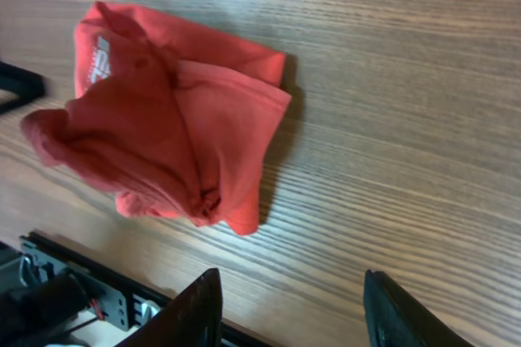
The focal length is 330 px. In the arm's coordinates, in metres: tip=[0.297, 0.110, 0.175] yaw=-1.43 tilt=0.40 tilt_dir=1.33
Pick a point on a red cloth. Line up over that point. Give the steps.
Red cloth: pixel (161, 132)
Going straight down, the gripper lands at: (386, 149)
Gap right in the image: about -0.180 m
Gap up in the image: about 0.008 m
Image right, in the arm's axes = (cos(yaw), sin(yaw)) = (cos(-1.43), sin(-1.43)) = (0.140, -0.990)
Image up, in the arm's axes = (-sin(yaw), cos(yaw)) = (0.990, 0.140)
Move = gap right * image right + gap up * image up = -0.180 * (0.140, -0.990) + 0.008 * (0.990, 0.140) = (-0.017, 0.179) m
New position = tip + move = (0.297, 0.110) + (-0.017, 0.179) = (0.280, 0.289) m
Distance to move = sqrt((-0.017)^2 + 0.179^2) = 0.180 m
Lined up before moving (within 0.02 m)? 0.180 >= 0.02, so no
